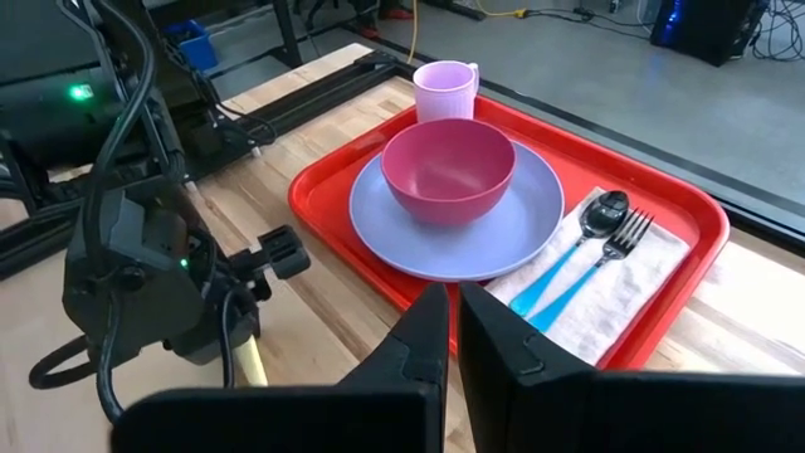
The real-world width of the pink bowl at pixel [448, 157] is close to 14.2 centimeters.
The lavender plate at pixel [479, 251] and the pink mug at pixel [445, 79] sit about 27.0 centimeters from each other.
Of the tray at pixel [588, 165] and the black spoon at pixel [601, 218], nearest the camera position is the black spoon.
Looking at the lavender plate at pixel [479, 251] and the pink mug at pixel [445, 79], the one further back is the pink mug.
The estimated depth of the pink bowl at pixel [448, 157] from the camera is 50.8 centimeters.
